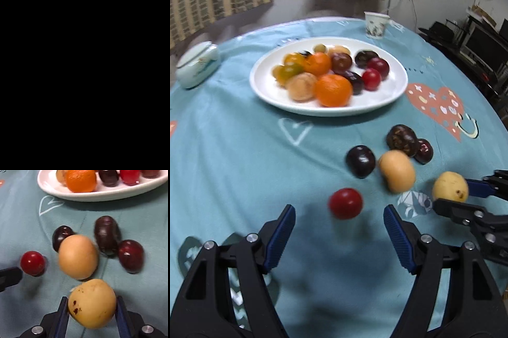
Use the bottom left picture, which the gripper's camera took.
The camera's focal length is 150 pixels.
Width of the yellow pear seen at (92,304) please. 3.4 cm
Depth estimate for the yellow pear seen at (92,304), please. 9.5 cm
